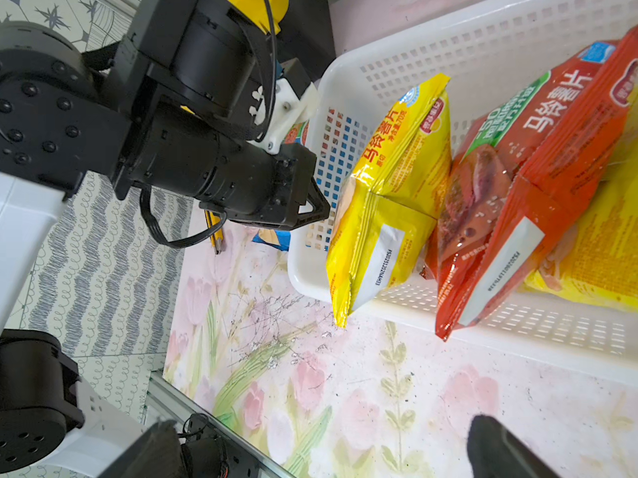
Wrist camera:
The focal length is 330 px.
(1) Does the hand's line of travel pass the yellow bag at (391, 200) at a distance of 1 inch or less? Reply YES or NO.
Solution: NO
